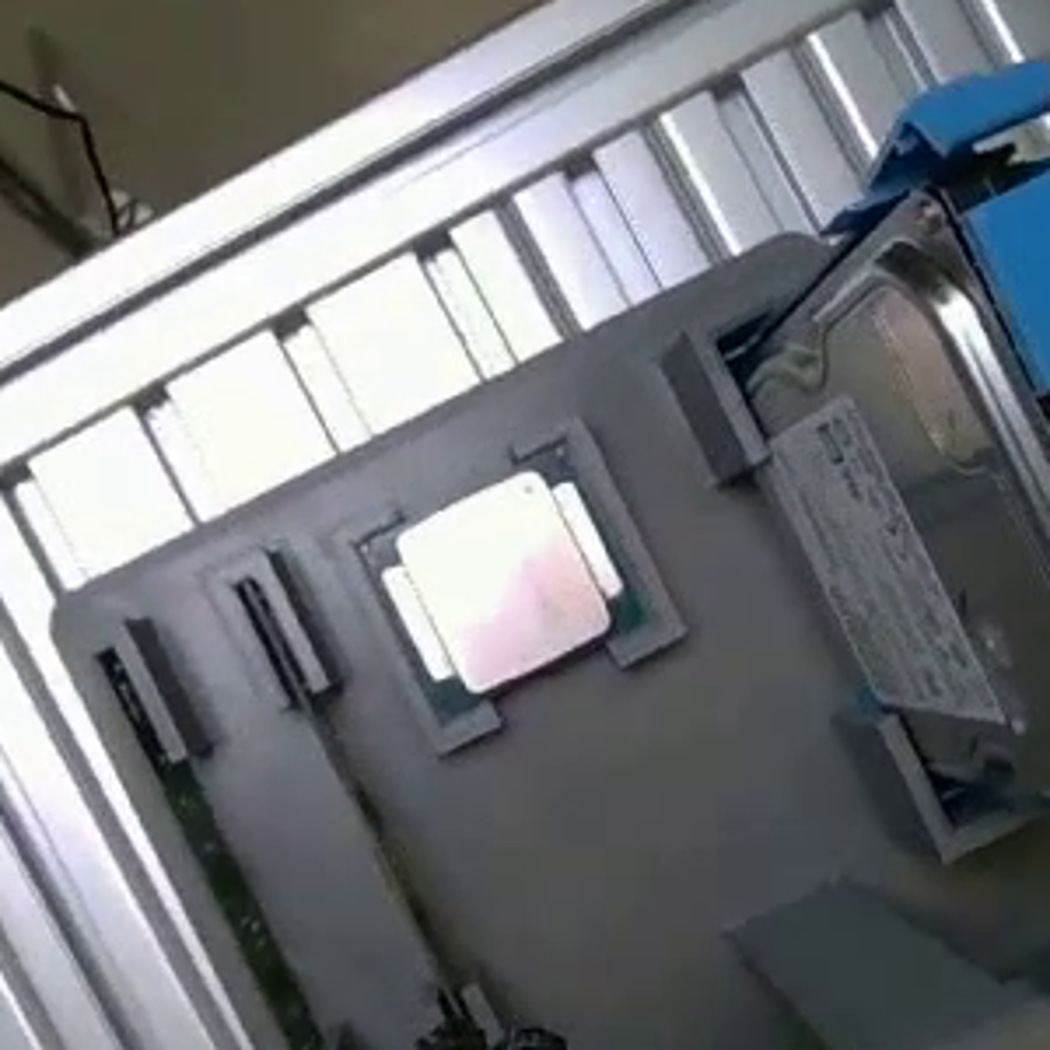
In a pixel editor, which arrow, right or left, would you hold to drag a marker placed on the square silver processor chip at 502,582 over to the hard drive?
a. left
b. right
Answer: b
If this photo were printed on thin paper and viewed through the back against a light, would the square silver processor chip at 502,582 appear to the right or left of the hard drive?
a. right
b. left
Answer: a
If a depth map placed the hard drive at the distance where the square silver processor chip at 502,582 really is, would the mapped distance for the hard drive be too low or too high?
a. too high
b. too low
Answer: a
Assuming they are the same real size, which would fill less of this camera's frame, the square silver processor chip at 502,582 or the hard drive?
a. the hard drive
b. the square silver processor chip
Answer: b
